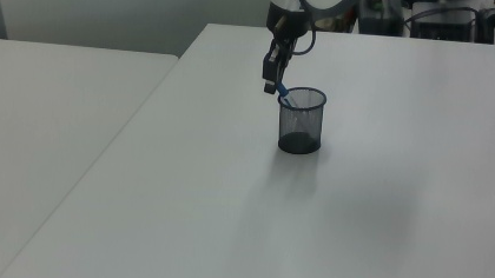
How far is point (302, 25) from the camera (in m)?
1.22
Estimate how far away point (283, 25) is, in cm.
121.5
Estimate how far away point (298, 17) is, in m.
1.20
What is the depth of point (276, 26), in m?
1.22
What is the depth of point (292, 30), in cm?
121.8
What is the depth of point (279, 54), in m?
1.25
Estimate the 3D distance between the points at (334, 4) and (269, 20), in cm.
20.7
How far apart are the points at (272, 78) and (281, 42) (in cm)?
6.7
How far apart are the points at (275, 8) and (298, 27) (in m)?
0.05
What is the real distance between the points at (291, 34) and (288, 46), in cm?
3.6
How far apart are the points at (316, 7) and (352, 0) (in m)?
0.05
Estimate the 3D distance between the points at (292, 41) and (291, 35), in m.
0.05
